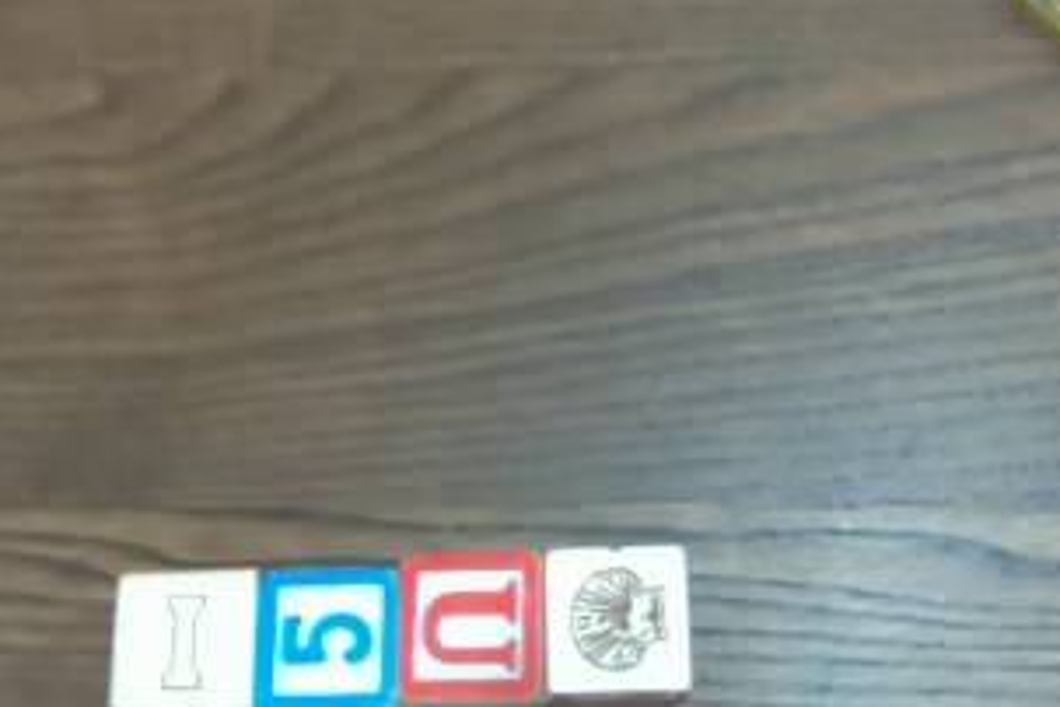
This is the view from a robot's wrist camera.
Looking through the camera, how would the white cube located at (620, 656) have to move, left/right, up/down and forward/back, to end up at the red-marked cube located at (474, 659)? 3.0 cm left / 0.1 cm down / 0.1 cm forward
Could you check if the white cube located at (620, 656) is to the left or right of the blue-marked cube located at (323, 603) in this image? Right
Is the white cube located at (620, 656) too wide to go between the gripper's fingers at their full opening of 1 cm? Yes
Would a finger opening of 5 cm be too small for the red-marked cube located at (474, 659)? No
